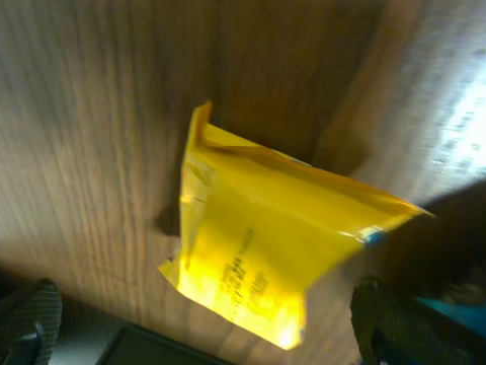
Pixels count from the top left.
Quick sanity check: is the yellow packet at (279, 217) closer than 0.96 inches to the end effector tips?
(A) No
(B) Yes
A

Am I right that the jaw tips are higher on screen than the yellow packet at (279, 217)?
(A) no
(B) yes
A

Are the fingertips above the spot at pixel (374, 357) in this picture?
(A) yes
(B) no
A

